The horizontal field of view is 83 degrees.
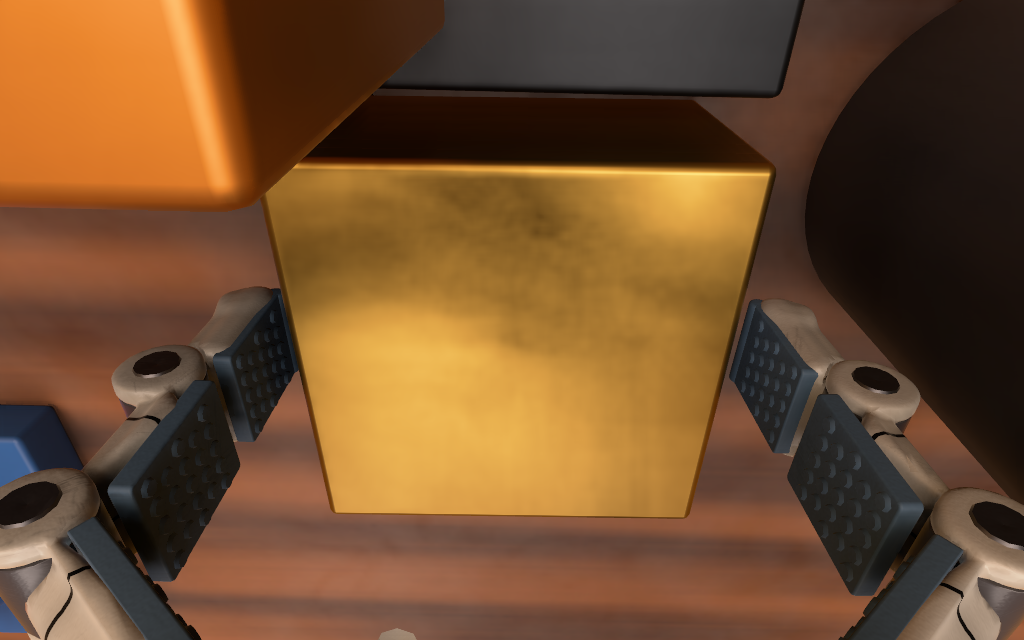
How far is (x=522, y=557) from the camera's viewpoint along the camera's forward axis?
0.240 meters

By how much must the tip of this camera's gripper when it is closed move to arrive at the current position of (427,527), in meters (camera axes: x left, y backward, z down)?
(0.034, -0.090, 0.079)

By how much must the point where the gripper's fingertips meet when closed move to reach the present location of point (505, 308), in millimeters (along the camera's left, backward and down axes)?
(2, 27, -5)

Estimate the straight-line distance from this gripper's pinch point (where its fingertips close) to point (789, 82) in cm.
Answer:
9.0

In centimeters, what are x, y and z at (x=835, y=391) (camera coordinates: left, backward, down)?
(-5.9, -10.6, 1.3)

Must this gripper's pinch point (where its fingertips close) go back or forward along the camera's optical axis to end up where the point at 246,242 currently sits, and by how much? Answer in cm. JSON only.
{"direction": "forward", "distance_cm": 2.6}

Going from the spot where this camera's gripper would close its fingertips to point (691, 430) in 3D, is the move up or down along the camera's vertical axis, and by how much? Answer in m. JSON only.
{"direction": "down", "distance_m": 0.022}

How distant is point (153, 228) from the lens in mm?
164

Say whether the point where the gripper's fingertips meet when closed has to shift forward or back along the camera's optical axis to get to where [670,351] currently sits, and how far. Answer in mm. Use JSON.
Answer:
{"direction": "back", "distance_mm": 22}

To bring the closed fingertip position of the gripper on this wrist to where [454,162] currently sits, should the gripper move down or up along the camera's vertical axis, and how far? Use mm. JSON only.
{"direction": "up", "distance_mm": 29}

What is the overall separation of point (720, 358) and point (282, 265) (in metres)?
0.088

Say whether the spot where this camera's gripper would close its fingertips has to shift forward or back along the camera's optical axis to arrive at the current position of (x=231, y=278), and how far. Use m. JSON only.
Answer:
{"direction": "forward", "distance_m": 0.032}

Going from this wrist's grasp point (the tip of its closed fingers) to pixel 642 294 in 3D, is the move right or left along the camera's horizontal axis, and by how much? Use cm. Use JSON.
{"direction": "right", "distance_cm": 2.4}

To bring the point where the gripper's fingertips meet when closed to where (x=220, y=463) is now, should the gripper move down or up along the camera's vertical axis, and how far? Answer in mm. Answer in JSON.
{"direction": "down", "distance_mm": 23}

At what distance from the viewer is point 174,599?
10.12 inches

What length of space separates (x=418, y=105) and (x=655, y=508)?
0.111 metres

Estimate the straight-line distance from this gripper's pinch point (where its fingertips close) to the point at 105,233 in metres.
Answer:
0.122

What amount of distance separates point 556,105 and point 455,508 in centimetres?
9.9

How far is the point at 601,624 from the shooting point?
10.41 inches

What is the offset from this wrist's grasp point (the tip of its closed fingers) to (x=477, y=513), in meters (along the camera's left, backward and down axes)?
(0.010, -0.004, 0.045)
